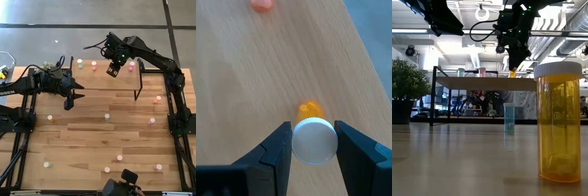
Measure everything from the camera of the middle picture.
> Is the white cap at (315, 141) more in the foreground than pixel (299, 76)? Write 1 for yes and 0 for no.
1
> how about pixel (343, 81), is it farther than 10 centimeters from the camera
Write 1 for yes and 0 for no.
1
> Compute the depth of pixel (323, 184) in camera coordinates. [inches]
I'd say 6.3 inches.
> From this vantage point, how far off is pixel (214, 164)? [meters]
About 0.153 meters.
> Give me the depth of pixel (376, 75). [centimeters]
I'd say 16.1 centimeters.
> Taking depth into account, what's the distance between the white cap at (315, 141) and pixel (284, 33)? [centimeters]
Close to 10.1 centimeters.
